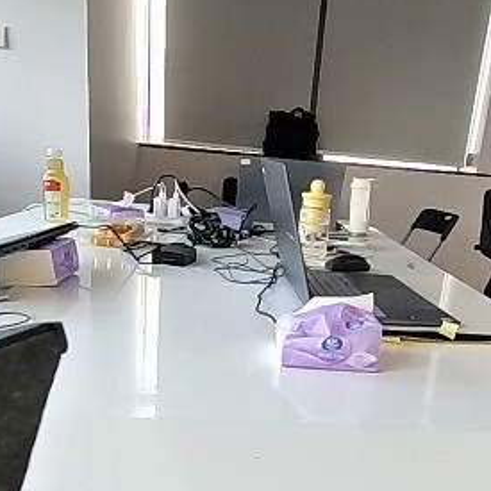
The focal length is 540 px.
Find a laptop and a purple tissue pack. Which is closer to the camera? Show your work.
Laptop: pixel (402, 311), depth: about 86.0 cm
Purple tissue pack: pixel (331, 334), depth: about 62.1 cm
Depths: 62.1 < 86.0
Closer to the camera: purple tissue pack
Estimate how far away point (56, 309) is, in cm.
76.1
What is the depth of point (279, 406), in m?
0.534
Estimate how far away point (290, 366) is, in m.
0.634
